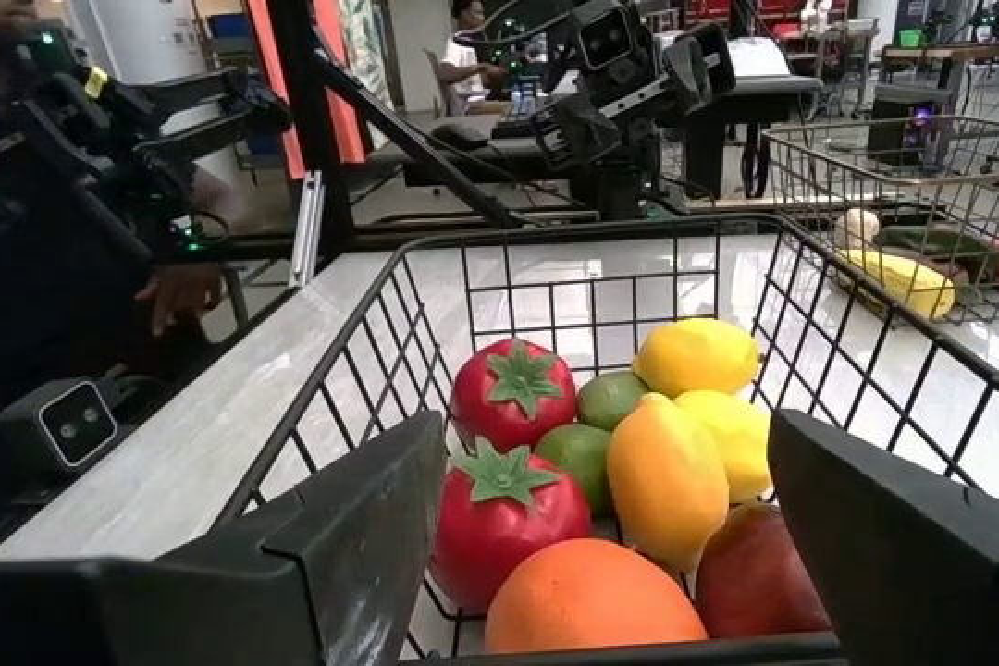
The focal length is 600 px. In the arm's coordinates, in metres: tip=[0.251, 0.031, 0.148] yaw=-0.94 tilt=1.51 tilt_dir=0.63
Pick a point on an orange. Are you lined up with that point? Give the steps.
Orange: pixel (587, 598)
Going straight down, the gripper lands: below the picture
Gap right in the picture ≈ -0.006 m
Gap up in the picture ≈ 0.043 m
Picture right, in the arm's axes = (cos(yaw), sin(yaw)) = (cos(-0.94), sin(-0.94)) = (0.590, -0.808)
Picture up, in the arm's axes = (-sin(yaw), cos(yaw)) = (0.808, 0.590)
Move = gap right * picture right + gap up * picture up = -0.006 * (0.590, -0.808) + 0.043 * (0.808, 0.590) = (0.031, 0.030) m
Goal = tip + move = (0.251, 0.031) + (0.031, 0.030) = (0.282, 0.061) m
Distance to move = sqrt(0.031^2 + 0.030^2) = 0.043 m
Lined up (within 0.02 m)? 0.043 >= 0.02, so no
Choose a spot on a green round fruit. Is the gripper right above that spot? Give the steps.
Green round fruit: pixel (574, 444)
Going straight down, the gripper lands: below the picture
Gap right in the picture ≈ -0.007 m
Gap up in the picture ≈ 0.161 m
Picture right, in the arm's axes = (cos(yaw), sin(yaw)) = (cos(-0.94), sin(-0.94)) = (0.590, -0.808)
Picture up, in the arm's axes = (-sin(yaw), cos(yaw)) = (0.808, 0.590)
Move = gap right * picture right + gap up * picture up = -0.007 * (0.590, -0.808) + 0.161 * (0.808, 0.590) = (0.126, 0.101) m
Goal = tip + move = (0.251, 0.031) + (0.126, 0.101) = (0.377, 0.132) m
Distance to move = sqrt(0.126^2 + 0.101^2) = 0.161 m
Lined up (within 0.02 m)? 0.161 >= 0.02, so no
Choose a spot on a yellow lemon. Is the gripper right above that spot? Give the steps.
Yellow lemon: pixel (698, 354)
Going straight down, the gripper lands: below the picture
Gap right in the picture ≈ 0.066 m
Gap up in the picture ≈ 0.216 m
Picture right, in the arm's axes = (cos(yaw), sin(yaw)) = (cos(-0.94), sin(-0.94)) = (0.590, -0.808)
Picture up, in the arm's axes = (-sin(yaw), cos(yaw)) = (0.808, 0.590)
Move = gap right * picture right + gap up * picture up = 0.066 * (0.590, -0.808) + 0.216 * (0.808, 0.590) = (0.213, 0.074) m
Goal = tip + move = (0.251, 0.031) + (0.213, 0.074) = (0.464, 0.105) m
Distance to move = sqrt(0.213^2 + 0.074^2) = 0.225 m
Lined up (within 0.02 m)? 0.225 >= 0.02, so no
